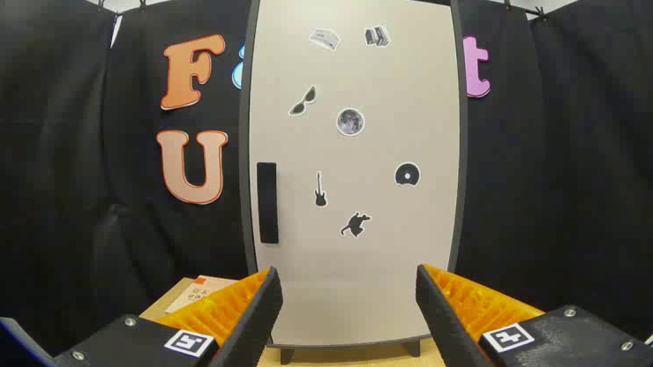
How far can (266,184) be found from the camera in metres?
0.42

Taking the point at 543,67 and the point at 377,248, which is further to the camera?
the point at 543,67

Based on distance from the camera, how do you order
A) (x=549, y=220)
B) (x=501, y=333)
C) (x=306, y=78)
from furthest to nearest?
(x=549, y=220)
(x=306, y=78)
(x=501, y=333)

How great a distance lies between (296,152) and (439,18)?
1.196 feet

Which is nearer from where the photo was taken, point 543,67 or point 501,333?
point 501,333

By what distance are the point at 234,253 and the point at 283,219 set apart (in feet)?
2.21

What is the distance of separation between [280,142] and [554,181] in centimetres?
99.6

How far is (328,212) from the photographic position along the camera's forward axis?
0.45 metres

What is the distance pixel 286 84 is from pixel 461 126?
0.29 m

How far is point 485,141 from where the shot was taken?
3.274 ft

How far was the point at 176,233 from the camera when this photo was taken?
1.01 m

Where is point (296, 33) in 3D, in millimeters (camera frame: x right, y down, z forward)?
(-52, -268, 397)

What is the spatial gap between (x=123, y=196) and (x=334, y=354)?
1.00m

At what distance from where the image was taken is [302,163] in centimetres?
43.5

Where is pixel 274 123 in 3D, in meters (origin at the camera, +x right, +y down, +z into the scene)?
(-0.079, -0.102, 0.423)

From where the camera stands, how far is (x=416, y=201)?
0.45 meters

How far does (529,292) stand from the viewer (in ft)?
3.01

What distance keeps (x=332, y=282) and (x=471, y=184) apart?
2.639 ft

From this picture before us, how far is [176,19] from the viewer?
0.88 m

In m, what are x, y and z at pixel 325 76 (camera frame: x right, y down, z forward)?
(-0.004, -0.186, 0.412)

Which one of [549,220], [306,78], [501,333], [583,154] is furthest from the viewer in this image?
[549,220]

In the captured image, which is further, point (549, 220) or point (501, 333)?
point (549, 220)

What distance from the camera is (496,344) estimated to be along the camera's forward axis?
0.221ft
